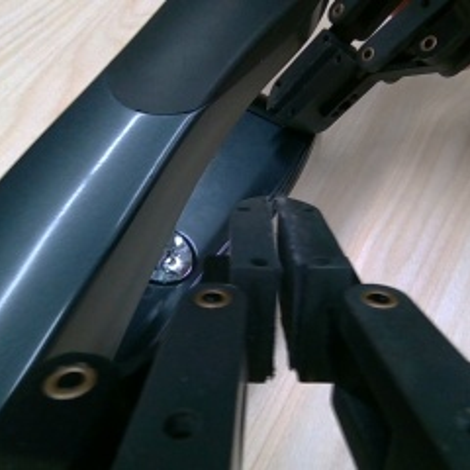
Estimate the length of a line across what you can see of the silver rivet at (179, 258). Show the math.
Physical span ≈ 1.8 cm
Endpoints: (166, 282), (189, 241)
Apparent span = √((189 − 166)² + (282 − 241)²) = 47 px
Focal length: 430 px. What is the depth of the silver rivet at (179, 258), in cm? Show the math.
Depth = focal length × physical span ÷ apparent span = 430 × 1.8 ÷ 47 = 16.5 cm
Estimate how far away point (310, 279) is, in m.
0.081
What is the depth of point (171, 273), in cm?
16.0
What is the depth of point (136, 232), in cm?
9.6
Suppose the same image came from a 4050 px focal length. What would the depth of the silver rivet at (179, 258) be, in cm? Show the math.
Depth = focal length × physical span ÷ apparent span = 4050 × 1.8 ÷ 47 = 155.1 cm
